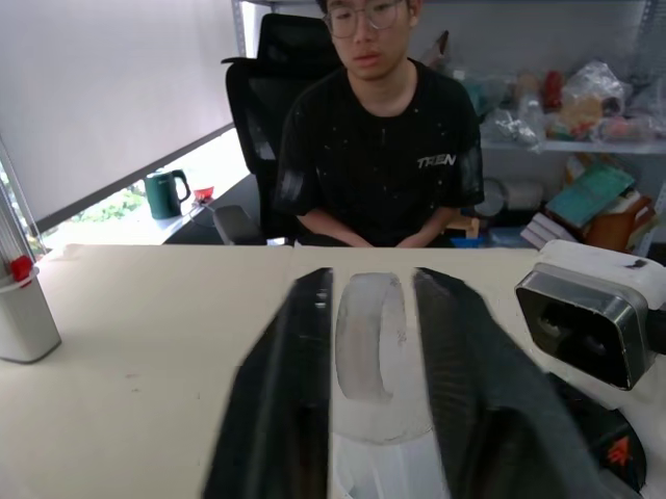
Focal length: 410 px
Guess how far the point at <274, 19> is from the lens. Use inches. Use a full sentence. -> From the lens, the point at <274, 19> is about 42.9 in away.
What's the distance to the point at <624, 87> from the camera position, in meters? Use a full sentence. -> Along the camera's viewing axis, the point at <624, 87> is 1.342 m out.
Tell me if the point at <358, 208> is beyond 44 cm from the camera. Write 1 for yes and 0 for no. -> 1
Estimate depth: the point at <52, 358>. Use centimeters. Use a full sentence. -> In camera coordinates, the point at <52, 358> has a depth of 43.2 cm.
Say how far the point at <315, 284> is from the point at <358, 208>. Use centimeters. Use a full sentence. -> Measured point to point, the point at <315, 284> and the point at <358, 208> are 88.8 cm apart.
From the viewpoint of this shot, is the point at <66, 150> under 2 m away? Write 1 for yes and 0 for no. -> 1
